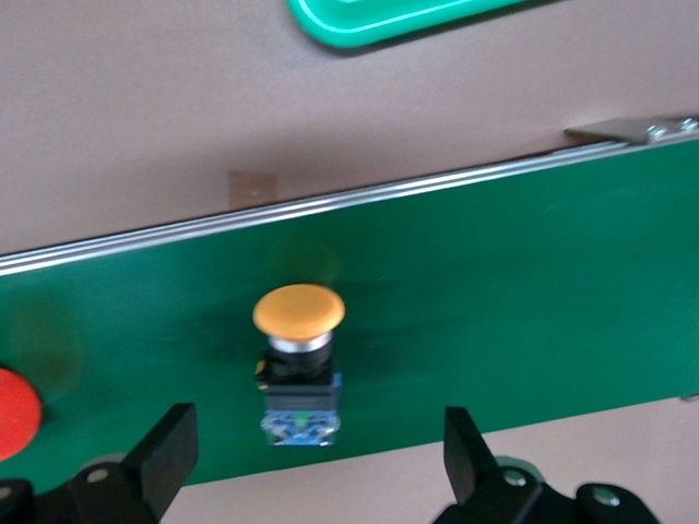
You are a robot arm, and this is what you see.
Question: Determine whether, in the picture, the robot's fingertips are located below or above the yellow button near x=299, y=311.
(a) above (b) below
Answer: b

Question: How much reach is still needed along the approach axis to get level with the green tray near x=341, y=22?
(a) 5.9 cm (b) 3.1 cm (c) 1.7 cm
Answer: a

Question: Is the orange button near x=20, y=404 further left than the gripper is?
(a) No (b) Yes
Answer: b

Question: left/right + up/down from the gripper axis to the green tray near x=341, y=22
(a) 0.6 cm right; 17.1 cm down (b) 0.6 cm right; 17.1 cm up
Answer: b

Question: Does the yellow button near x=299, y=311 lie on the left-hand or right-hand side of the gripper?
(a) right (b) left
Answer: b

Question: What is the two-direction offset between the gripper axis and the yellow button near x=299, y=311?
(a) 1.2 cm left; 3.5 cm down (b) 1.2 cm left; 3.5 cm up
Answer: b

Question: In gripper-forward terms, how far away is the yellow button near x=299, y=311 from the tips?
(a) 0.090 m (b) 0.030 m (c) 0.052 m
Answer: b

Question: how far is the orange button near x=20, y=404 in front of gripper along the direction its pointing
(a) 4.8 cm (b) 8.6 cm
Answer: a

